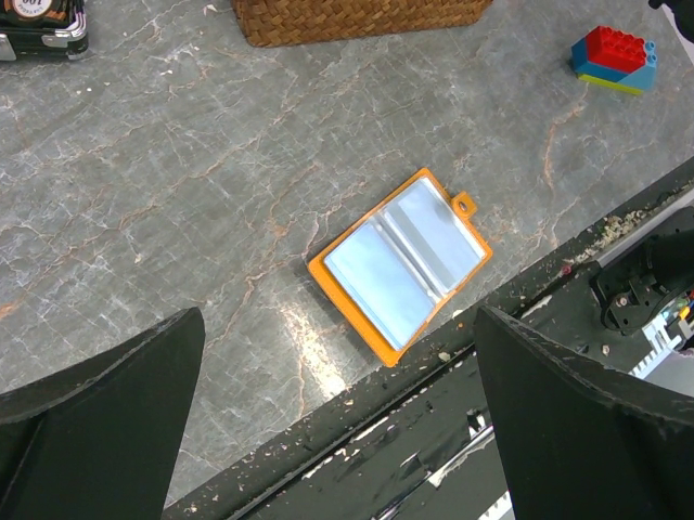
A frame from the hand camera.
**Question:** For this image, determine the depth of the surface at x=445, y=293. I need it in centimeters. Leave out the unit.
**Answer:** 40.3

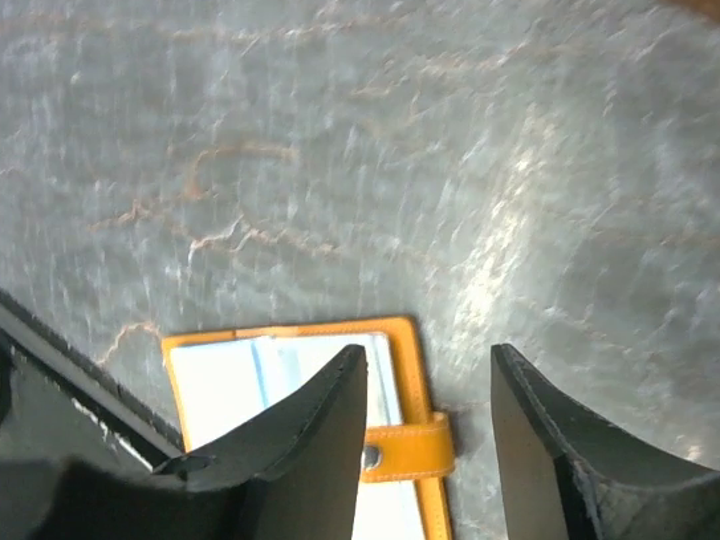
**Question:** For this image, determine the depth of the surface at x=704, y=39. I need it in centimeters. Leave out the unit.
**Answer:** 15.5

